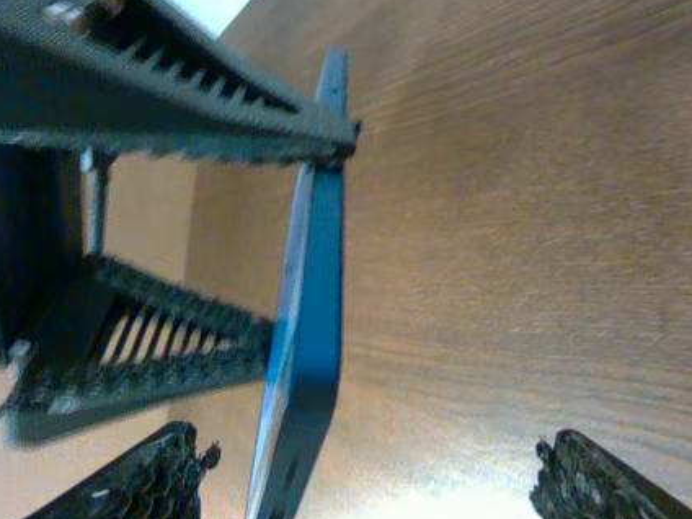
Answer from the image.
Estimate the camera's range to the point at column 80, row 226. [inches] The camera is 7.2 inches from the point at column 80, row 226.
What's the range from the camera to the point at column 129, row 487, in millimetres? Depth: 72 millimetres.
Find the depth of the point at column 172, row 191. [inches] It's roughly 32.1 inches from the lens.
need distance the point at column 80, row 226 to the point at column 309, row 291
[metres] The distance is about 0.114 metres.
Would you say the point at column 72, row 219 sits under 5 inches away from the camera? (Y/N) N
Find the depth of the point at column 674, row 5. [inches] Around 7.9 inches.
